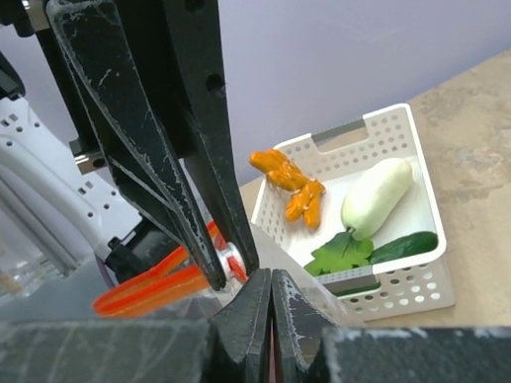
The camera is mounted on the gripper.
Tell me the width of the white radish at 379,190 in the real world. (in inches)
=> 2.1 inches
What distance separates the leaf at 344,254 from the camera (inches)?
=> 18.2 inches
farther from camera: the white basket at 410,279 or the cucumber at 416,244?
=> the cucumber
